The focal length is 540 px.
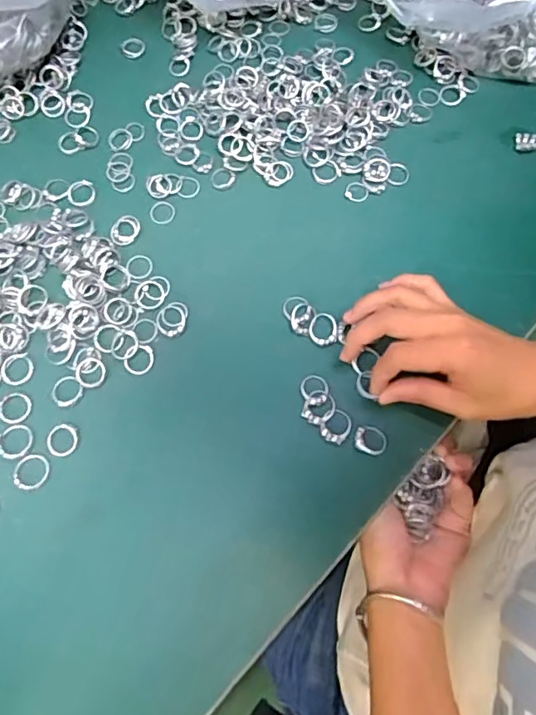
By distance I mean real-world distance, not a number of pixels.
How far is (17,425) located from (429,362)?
0.276m

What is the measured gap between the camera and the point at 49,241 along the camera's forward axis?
0.407 metres

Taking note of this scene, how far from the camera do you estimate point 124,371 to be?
394 millimetres

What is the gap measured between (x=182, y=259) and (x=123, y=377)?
10.0 cm

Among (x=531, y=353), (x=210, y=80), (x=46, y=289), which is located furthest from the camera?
(x=210, y=80)

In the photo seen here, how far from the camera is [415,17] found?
414 millimetres

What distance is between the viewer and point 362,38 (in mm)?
480

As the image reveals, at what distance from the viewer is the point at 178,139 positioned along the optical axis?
0.441m

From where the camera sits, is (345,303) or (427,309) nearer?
(427,309)

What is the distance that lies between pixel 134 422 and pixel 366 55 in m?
0.388

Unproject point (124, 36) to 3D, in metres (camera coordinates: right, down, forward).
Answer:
(-0.139, -0.311, 0.466)

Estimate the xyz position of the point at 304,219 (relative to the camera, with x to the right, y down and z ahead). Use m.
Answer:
(0.030, -0.117, 0.430)

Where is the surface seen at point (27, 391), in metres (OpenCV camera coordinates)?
(-0.168, 0.019, 0.388)

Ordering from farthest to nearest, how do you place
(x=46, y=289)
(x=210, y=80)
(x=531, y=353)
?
(x=210, y=80)
(x=46, y=289)
(x=531, y=353)

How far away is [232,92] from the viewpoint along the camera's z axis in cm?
44.2

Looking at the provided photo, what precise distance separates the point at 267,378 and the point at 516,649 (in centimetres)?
21.4

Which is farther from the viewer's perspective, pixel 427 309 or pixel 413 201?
pixel 413 201

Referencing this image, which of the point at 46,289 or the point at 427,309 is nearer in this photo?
the point at 427,309

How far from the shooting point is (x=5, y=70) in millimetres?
412

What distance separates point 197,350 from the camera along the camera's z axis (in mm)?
402

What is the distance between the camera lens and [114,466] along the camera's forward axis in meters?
0.385

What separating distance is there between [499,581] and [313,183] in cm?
30.2

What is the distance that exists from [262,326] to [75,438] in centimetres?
15.0
